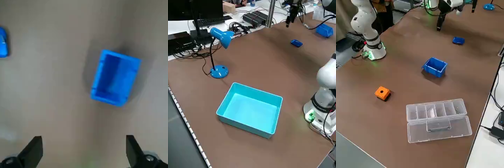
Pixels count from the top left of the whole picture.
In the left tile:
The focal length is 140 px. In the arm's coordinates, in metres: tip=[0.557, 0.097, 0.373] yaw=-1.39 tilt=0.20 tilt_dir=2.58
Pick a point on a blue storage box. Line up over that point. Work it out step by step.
Blue storage box: at (115, 77)
Spot straight below the gripper: (105, 75)
Gap right in the image ≈ 0.034 m
Gap up in the image ≈ -0.010 m
Image right, in the arm's axes = (cos(yaw), sin(yaw)) = (cos(-1.39), sin(-1.39)) = (0.180, -0.984)
Image up, in the arm's axes = (-sin(yaw), cos(yaw)) = (0.984, 0.180)
Move = gap right × image right + gap up × image up = 0.034 × (0.180, -0.984) + (-0.010) × (0.984, 0.180) = (-0.004, -0.035) m
Goal = tip + move = (0.557, 0.097) + (-0.004, -0.035) = (0.553, 0.062) m
Distance to move = √((-0.004)² + (-0.035)²) = 0.035 m
Lined up to begin with (within 0.02 m)? 0.035 ≥ 0.02, so no
